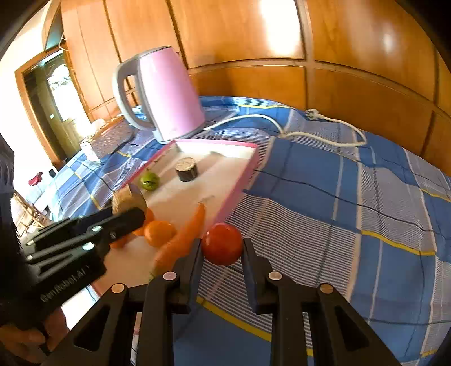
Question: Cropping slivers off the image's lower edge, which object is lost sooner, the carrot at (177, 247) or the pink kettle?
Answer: The carrot

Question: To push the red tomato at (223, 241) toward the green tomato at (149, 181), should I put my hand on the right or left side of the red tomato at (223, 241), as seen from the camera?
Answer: Right

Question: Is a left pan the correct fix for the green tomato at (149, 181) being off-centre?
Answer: Yes

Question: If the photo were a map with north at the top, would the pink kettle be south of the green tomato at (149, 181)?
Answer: No

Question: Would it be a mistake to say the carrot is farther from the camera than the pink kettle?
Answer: Yes

